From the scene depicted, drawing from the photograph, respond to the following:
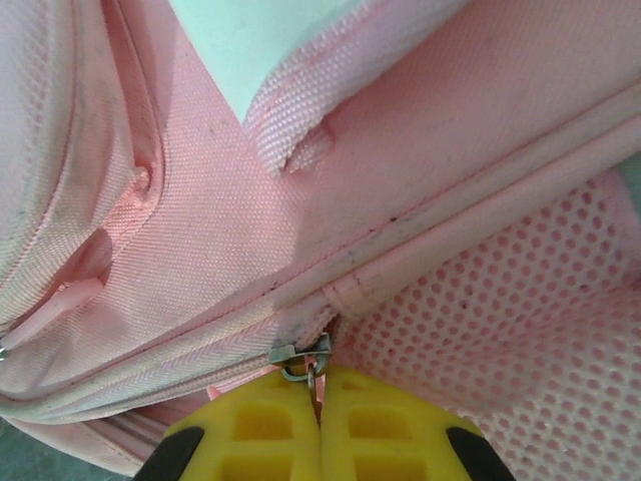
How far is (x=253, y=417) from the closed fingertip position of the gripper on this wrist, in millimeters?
26

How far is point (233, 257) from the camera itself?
90mm

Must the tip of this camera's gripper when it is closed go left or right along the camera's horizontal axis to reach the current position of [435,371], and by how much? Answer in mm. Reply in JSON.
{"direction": "right", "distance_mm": 24}

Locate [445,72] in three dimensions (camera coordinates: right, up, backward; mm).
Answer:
(23, 31, -73)

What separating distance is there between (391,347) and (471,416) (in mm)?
21

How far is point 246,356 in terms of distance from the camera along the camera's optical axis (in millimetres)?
87

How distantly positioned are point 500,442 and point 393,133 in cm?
6.7

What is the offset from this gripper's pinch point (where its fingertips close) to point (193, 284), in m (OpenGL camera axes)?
(-0.032, 0.024, 0.000)

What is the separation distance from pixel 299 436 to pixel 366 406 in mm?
15

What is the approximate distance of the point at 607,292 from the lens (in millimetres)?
78

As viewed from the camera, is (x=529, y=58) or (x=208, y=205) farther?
(x=208, y=205)

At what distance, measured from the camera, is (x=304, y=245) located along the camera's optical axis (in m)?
0.087

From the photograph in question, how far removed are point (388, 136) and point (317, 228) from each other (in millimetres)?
25

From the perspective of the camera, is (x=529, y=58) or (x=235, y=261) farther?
(x=235, y=261)

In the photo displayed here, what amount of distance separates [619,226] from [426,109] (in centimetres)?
4.3

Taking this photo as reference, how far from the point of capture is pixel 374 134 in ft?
0.263

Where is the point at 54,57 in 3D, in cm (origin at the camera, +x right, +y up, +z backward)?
(-5.4, 3.6, -7.8)

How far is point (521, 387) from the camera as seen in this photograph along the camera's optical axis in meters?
0.078

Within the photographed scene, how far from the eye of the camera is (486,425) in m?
0.080

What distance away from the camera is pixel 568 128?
70 mm

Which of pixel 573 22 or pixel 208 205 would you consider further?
pixel 208 205

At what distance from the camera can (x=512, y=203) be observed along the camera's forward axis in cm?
7.2

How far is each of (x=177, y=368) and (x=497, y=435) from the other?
73 millimetres

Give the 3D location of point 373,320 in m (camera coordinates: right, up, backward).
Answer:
(0.011, -0.019, -0.089)
